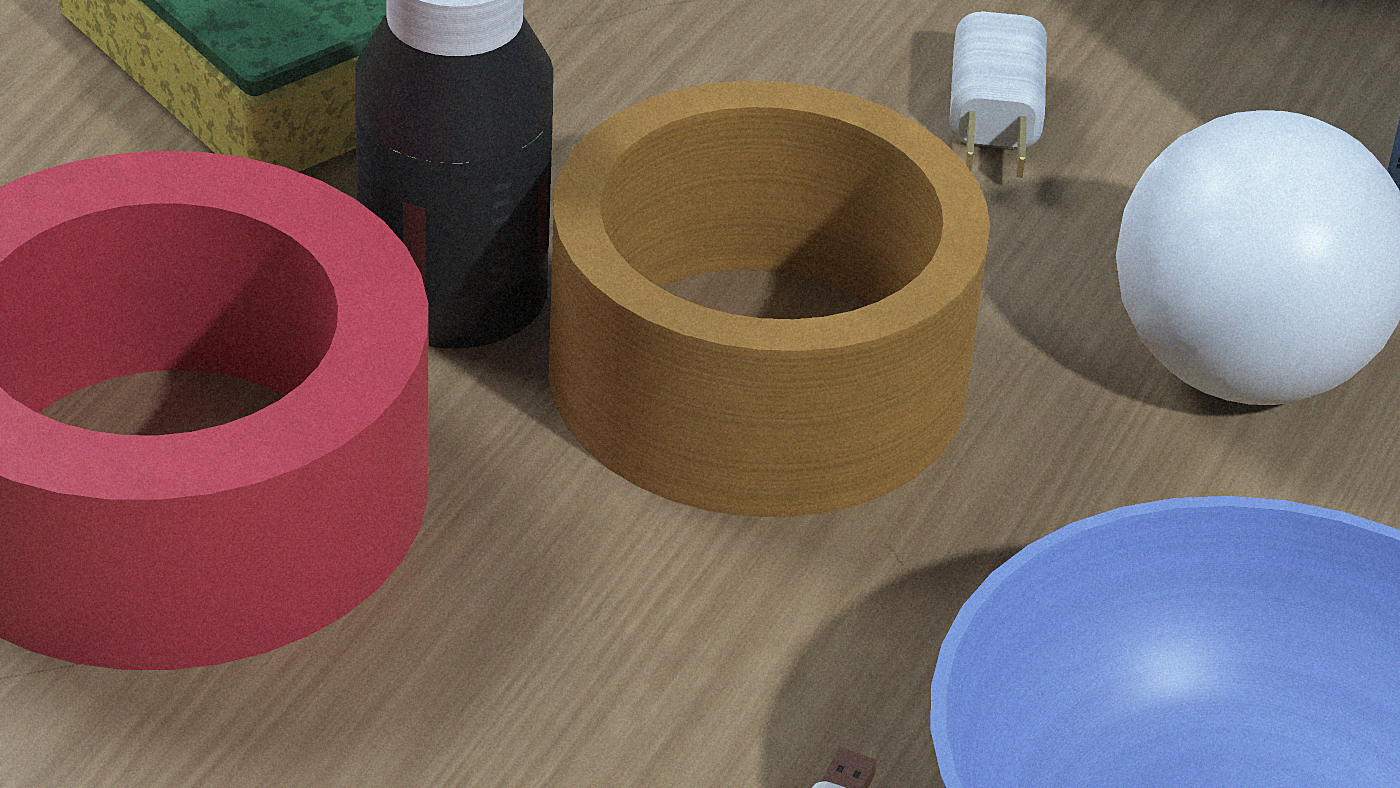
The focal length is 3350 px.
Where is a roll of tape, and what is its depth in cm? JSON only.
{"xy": [754, 379], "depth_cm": 70.9}
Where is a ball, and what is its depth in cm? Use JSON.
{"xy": [1263, 257], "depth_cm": 72.7}
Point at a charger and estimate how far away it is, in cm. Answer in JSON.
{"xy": [998, 83], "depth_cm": 83.1}
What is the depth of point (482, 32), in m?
0.72
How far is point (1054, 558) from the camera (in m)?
0.68
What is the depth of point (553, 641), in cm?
70.3
